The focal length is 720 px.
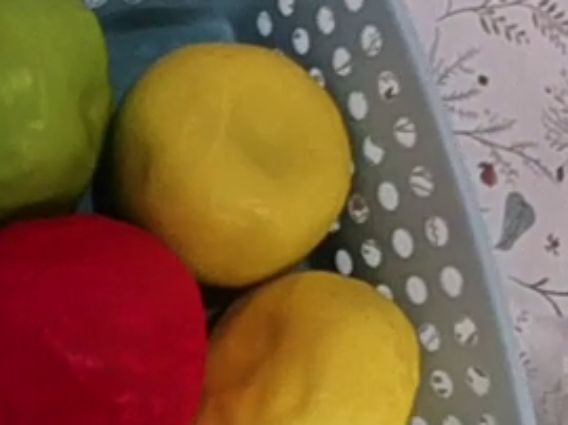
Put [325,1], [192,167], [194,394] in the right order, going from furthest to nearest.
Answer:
[325,1] > [192,167] > [194,394]

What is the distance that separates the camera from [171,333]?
6.34 inches

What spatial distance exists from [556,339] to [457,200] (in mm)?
157

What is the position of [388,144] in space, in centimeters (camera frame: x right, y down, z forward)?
(3.1, -2.1, 21.4)

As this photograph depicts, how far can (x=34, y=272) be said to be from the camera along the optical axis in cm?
14.9

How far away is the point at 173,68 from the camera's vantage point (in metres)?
0.20

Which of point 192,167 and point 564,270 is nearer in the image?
point 192,167

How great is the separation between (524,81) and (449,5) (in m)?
0.05

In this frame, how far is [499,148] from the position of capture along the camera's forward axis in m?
0.33

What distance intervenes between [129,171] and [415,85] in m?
0.08

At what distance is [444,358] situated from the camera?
8.25 inches

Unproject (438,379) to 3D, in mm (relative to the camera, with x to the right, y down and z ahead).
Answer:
(48, 50, 213)

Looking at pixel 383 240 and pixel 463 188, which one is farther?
pixel 383 240

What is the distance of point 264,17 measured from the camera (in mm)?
246

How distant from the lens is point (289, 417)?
0.18 meters

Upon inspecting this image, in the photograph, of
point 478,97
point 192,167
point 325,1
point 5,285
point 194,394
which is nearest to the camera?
point 5,285

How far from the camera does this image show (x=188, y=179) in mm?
188

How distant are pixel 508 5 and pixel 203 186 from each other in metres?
0.24

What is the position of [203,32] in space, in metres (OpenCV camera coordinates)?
(-0.028, -0.066, 0.255)

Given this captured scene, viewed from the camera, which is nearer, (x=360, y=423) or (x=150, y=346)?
(x=150, y=346)

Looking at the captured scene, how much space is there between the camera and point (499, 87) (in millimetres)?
337

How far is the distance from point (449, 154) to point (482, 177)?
0.417 feet
